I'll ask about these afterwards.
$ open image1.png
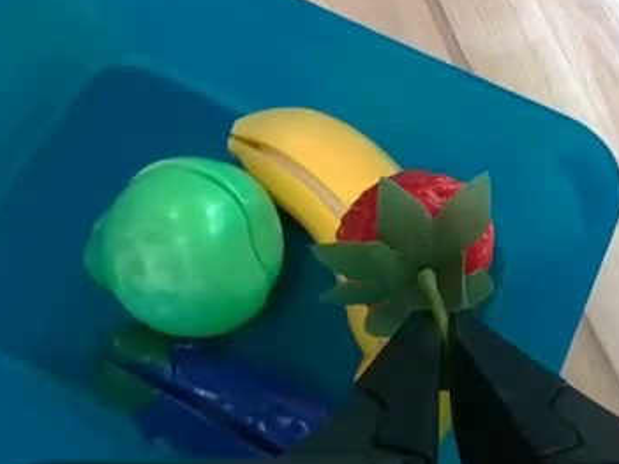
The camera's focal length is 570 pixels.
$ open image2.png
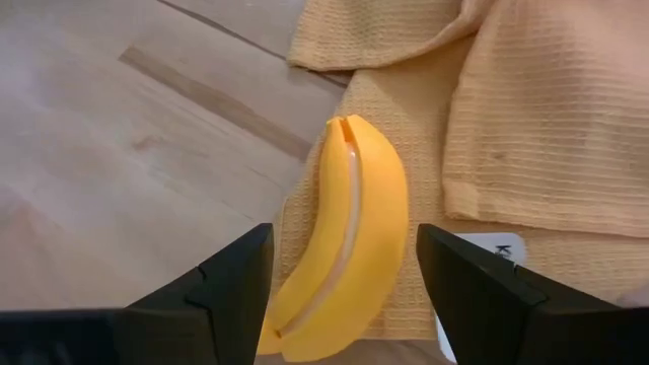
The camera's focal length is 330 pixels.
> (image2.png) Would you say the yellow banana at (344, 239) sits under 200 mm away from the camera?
Yes
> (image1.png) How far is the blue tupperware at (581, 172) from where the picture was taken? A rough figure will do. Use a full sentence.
The blue tupperware at (581, 172) has a depth from the camera of 138 mm.
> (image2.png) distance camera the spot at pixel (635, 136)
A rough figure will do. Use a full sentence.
The distance from the camera to the spot at pixel (635, 136) is 124 mm.
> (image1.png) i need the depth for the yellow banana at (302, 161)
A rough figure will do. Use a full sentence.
The picture puts the yellow banana at (302, 161) at a depth of 172 mm.
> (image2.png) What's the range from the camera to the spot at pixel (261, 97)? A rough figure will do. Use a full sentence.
The range from the camera to the spot at pixel (261, 97) is 172 mm.
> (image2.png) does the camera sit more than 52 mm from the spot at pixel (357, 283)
Yes
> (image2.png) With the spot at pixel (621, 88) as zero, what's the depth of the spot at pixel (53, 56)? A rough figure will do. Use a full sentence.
The depth of the spot at pixel (53, 56) exceeds that of the spot at pixel (621, 88) by 70 mm.
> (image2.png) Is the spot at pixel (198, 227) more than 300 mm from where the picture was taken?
No
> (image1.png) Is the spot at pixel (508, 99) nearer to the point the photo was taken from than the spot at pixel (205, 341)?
Yes
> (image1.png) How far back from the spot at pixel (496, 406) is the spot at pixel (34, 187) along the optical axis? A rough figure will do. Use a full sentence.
The camera's distance to the spot at pixel (34, 187) is greater than its distance to the spot at pixel (496, 406) by 138 mm.
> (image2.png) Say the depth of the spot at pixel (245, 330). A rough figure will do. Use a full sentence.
The spot at pixel (245, 330) appears at a camera distance of 81 mm.
